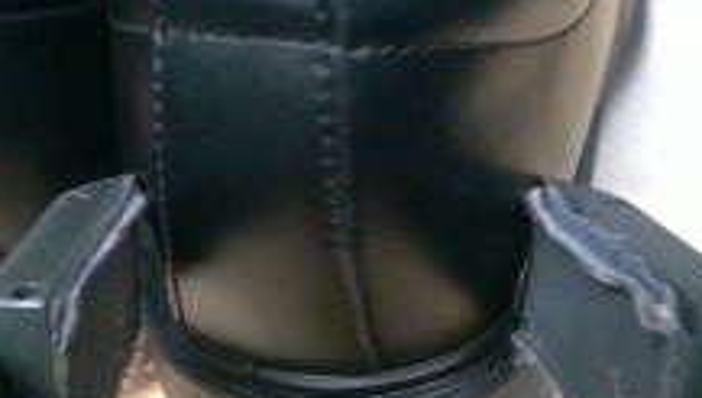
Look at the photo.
Estimate, in the real 3D scene, the distance from the shoes seen at (x=357, y=137) to the surface at (x=312, y=121). Report lengths in mm. 5
The shoes seen at (x=357, y=137) is how far from the camera? Report lengths in mm. 77
Judging from the image, how far is the surface at (x=467, y=127) from the surface at (x=299, y=118)? Report lengths in mm. 19
Does the surface at (x=33, y=396) fall at a range of less than 200 millimeters from the camera? Reply YES or NO. YES
